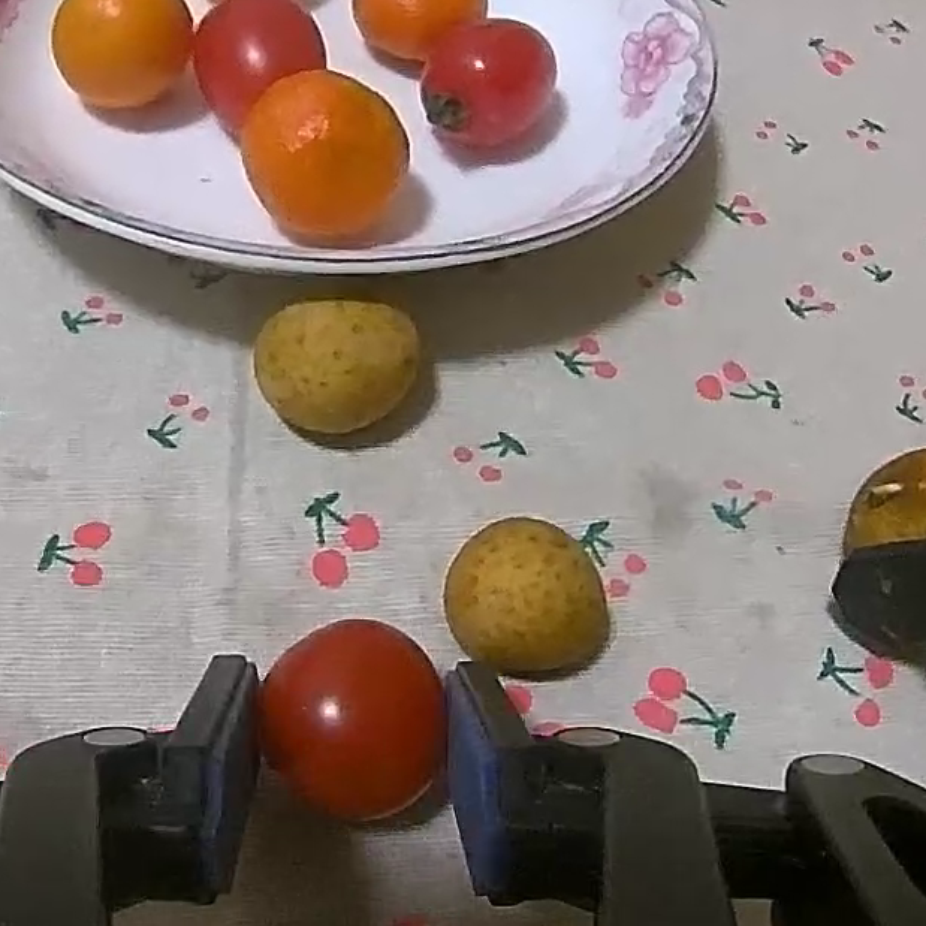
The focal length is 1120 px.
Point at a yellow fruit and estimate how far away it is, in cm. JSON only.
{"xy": [524, 594], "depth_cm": 17.4}
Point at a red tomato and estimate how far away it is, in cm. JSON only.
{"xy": [349, 694], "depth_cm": 14.1}
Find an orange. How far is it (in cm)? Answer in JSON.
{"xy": [124, 26], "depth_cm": 22.9}
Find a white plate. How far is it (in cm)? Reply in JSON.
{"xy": [157, 175], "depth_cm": 23.8}
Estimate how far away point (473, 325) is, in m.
0.230
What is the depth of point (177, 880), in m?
0.104
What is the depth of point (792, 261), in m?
0.251
